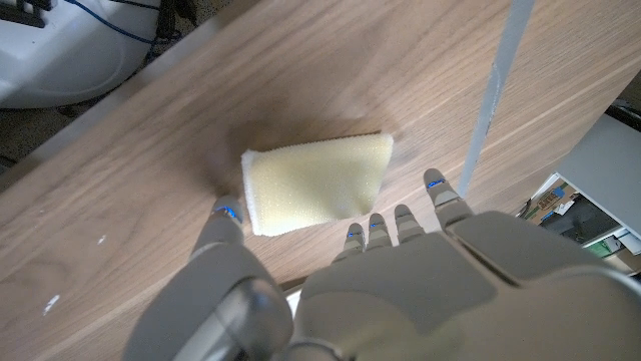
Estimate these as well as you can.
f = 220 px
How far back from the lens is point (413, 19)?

11.8 centimetres.

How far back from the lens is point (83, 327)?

20.1 centimetres.

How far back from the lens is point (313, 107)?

13.3 centimetres.

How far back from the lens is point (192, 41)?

9.5 centimetres.

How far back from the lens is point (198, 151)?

12.6 centimetres.

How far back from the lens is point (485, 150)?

25.6 centimetres.

